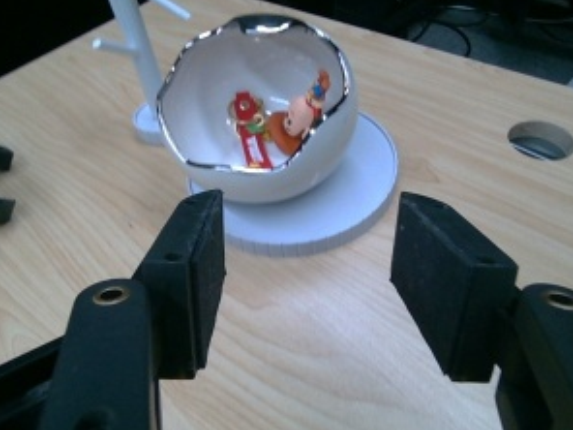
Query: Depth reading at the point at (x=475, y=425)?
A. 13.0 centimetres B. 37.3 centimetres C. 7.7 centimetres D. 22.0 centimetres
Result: D. 22.0 centimetres
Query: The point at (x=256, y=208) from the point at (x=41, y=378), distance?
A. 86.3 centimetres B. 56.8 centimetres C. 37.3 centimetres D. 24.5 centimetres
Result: D. 24.5 centimetres
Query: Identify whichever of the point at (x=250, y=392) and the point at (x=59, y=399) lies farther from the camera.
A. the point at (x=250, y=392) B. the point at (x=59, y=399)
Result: A. the point at (x=250, y=392)
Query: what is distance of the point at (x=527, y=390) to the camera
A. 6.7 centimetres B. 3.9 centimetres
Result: A. 6.7 centimetres
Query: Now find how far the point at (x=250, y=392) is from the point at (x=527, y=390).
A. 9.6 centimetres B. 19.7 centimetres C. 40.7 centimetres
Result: B. 19.7 centimetres
